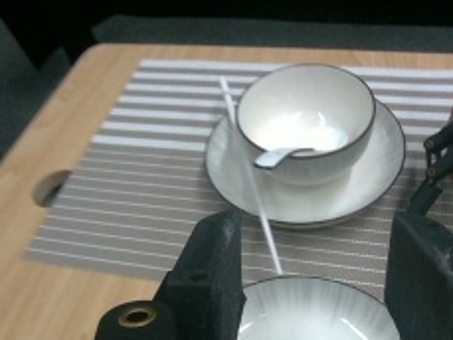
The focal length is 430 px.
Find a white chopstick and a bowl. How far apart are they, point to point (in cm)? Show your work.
White chopstick: pixel (226, 89), depth ≈ 43.3 cm
Bowl: pixel (307, 107), depth ≈ 39.6 cm
Offset in the image plane ≈ 8.4 cm
Depth offset = 43.3 - 39.6 = 3.7 cm
Total distance = sqrt(offset in the image plane^2 + depth offset^2) = sqrt(8.4^2 + 3.7^2) = 9.2 cm
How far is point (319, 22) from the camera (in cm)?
143.0
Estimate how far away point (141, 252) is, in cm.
38.1
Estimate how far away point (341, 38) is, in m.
1.39
